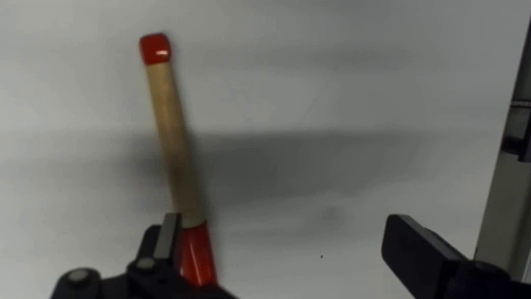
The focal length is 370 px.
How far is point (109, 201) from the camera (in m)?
0.175
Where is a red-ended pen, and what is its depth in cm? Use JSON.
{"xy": [197, 260], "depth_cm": 17.9}
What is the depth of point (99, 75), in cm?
15.9
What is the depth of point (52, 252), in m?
0.176
